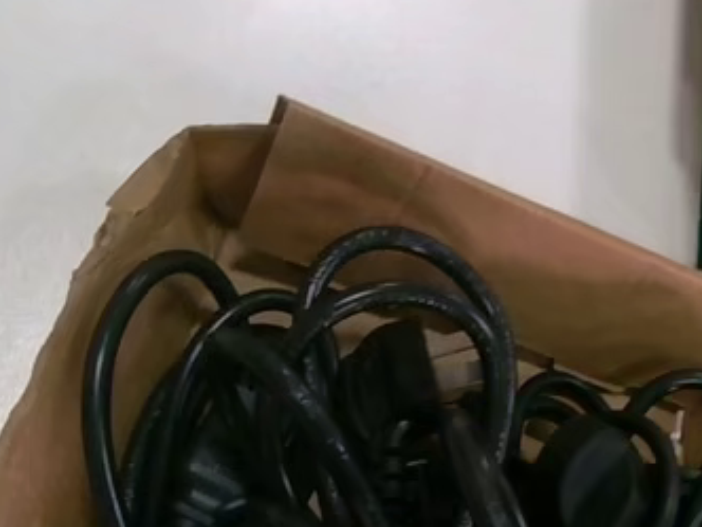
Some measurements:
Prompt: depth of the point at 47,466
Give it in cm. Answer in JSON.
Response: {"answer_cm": 19.9}

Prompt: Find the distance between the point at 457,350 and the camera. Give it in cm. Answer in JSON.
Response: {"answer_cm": 24.7}

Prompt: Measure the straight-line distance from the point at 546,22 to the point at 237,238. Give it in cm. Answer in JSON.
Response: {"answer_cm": 17.6}

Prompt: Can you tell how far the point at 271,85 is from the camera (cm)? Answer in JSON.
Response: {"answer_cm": 31.0}

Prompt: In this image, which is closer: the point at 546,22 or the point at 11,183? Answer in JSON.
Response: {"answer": "point at 11,183"}

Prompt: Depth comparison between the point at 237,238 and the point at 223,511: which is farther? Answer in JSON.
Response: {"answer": "point at 237,238"}

